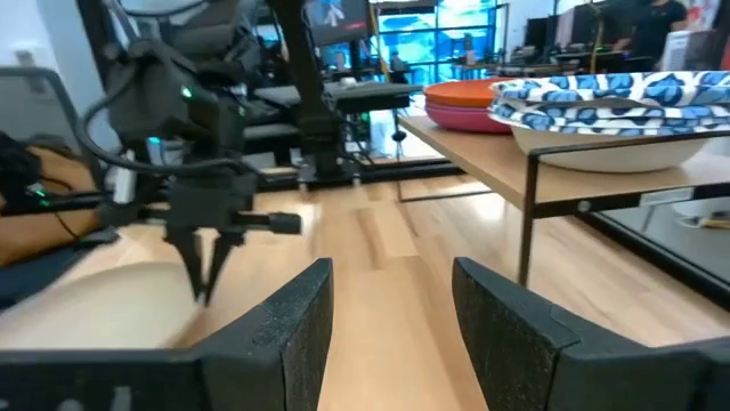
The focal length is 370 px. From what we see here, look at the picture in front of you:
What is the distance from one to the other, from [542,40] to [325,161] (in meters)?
4.749

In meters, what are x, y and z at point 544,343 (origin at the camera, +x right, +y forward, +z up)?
(0.031, 0.063, -0.023)

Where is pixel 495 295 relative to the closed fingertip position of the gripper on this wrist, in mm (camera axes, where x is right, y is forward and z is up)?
(18, -29, 0)

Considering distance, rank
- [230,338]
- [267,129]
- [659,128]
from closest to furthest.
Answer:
[230,338] < [659,128] < [267,129]

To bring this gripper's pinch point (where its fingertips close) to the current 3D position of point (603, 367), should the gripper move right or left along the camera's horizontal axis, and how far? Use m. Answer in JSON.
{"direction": "right", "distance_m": 0.022}

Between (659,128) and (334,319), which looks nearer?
(659,128)

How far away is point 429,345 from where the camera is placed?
0.330 metres

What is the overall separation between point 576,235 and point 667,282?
122 millimetres

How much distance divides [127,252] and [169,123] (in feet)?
1.136

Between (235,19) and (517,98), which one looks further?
(235,19)

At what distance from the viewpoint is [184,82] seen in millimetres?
292

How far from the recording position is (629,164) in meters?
0.260

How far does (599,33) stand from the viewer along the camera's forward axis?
4174 mm

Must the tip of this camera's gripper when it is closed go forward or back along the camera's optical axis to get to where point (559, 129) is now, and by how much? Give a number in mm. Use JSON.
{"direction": "forward", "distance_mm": 143}

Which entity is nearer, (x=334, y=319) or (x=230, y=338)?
(x=230, y=338)

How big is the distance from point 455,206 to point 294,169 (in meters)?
0.423

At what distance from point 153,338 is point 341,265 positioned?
0.216 meters

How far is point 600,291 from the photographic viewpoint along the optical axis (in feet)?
1.257

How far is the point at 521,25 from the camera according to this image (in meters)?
4.419

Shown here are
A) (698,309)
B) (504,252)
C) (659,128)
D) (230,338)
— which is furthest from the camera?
(504,252)

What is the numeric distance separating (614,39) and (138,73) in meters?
5.207

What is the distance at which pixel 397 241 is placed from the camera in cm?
51.9

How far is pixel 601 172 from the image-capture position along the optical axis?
276 mm

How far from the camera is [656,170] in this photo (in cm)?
27.2

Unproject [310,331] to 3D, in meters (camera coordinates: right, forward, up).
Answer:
(-0.011, 0.075, -0.025)

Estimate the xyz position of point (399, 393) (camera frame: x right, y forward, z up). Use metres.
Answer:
(0.028, 0.284, -0.142)

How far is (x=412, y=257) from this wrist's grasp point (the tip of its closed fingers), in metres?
0.373
